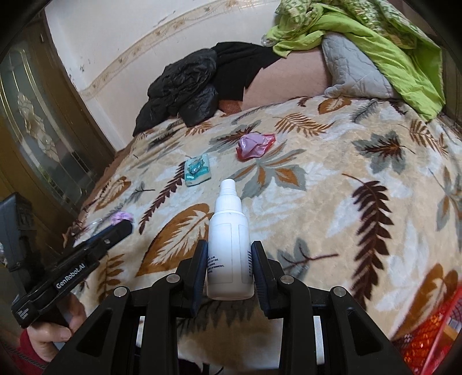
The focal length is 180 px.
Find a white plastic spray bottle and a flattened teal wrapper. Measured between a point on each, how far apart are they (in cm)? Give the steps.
White plastic spray bottle: at (230, 247), depth ≈ 10.4 cm
Flattened teal wrapper: at (197, 170), depth ≈ 35.5 cm
Difference in the image plane ≈ 10.8 cm
Depth difference = 35.5 − 10.4 = 25.1 cm
Total distance = √(difference in the image plane² + depth difference²) = √(10.8² + 25.1²) = 27.3 cm
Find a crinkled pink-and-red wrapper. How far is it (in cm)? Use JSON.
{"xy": [253, 146], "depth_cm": 32.4}
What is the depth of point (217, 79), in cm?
58.9
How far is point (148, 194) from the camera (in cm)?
38.7
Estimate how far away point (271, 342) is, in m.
0.130
